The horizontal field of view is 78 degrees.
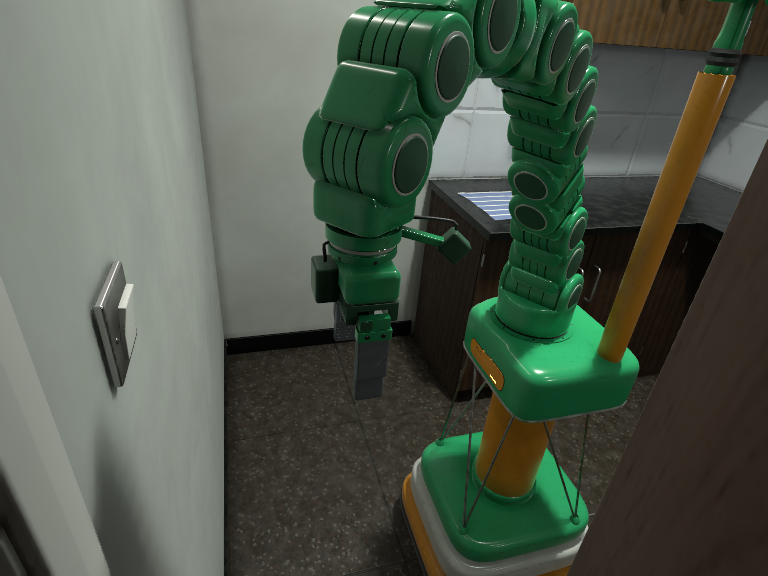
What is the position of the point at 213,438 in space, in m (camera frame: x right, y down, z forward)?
(-0.476, 0.420, 1.334)

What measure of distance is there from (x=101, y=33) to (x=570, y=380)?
92.6 cm

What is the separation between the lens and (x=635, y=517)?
8.31 inches

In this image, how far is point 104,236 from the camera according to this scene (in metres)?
0.441

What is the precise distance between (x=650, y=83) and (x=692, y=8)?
0.465m

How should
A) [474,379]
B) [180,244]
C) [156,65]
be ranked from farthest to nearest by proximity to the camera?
[474,379] → [180,244] → [156,65]

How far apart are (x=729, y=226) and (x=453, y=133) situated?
1.982 meters

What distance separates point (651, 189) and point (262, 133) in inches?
69.73

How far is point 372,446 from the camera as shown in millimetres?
1858

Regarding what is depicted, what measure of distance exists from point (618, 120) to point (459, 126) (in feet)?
2.649

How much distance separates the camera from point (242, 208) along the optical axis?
1.956 metres

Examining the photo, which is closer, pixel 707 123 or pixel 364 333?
pixel 364 333

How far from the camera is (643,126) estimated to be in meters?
2.292

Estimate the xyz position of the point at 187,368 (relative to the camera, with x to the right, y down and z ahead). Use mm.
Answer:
(-380, 156, 923)

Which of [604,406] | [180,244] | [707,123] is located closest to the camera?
[707,123]

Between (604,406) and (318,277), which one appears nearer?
(318,277)

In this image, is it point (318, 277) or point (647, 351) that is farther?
point (647, 351)

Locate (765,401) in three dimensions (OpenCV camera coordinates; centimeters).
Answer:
(11.4, 3.4, 14.2)

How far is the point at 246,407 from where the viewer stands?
1.989 metres

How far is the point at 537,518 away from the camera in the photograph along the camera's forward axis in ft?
4.266

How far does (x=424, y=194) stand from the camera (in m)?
2.154

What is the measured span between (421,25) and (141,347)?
17.82 inches

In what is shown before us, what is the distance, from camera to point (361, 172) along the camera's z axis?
1.196ft
